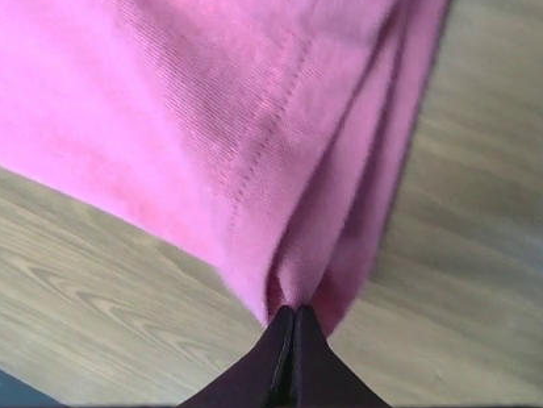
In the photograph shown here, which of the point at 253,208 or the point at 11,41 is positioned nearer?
the point at 253,208

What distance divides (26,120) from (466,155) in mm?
147

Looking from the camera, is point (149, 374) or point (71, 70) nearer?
point (71, 70)

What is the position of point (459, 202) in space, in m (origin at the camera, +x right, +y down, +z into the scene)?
(0.050, -0.001, 0.134)

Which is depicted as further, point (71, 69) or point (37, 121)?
point (37, 121)

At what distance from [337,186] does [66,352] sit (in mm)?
270

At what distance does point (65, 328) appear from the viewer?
0.313 metres

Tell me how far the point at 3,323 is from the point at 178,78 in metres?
0.288

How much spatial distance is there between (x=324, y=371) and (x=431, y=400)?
120 mm

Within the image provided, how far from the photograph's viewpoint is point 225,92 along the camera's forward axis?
139 mm

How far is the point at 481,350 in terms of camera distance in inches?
6.43

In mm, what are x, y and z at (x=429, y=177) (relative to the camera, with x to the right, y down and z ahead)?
(41, -7, 134)

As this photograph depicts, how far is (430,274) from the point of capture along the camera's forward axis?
153 millimetres

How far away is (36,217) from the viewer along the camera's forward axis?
0.244 meters

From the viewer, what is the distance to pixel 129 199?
0.189m

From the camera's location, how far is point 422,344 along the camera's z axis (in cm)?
17.5

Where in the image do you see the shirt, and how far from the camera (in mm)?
[221, 102], 140 mm

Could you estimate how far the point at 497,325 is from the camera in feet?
0.502
